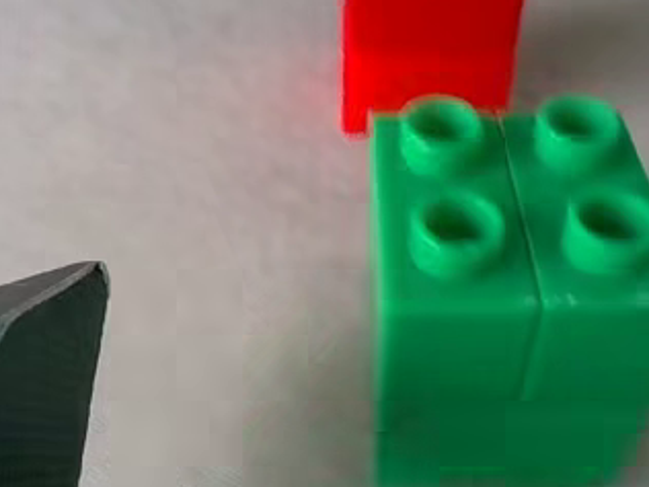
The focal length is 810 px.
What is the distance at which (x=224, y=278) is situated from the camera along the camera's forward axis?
0.134 metres

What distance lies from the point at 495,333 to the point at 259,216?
0.220ft

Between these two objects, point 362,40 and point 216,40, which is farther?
point 216,40

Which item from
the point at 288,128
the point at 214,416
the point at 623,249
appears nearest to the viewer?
the point at 623,249

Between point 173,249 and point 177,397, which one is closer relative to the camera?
point 177,397

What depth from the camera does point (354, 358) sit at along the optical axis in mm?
122

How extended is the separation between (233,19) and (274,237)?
0.074 meters

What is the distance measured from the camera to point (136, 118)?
0.166 meters

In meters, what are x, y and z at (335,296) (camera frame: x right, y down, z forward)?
(0.002, 0.009, 0.131)

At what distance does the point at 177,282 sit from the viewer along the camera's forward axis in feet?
0.439

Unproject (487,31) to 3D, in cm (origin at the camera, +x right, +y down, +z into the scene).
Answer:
(2.8, -3.7, 14.2)

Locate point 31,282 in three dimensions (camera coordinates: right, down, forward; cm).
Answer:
(-3.3, 0.4, 8.9)

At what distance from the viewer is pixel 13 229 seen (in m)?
0.144

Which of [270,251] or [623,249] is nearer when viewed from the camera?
[623,249]

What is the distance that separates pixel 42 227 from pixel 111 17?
71 millimetres

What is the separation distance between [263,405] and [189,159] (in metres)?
0.058

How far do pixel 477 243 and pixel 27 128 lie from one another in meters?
0.112

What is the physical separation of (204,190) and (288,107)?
0.029 meters

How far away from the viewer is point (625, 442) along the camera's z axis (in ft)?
0.326

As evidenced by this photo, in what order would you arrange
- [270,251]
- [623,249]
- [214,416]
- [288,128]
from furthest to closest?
[288,128]
[270,251]
[214,416]
[623,249]

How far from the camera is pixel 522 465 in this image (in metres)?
0.103

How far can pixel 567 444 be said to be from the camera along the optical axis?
0.100 m

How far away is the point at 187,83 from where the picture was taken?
0.174 metres
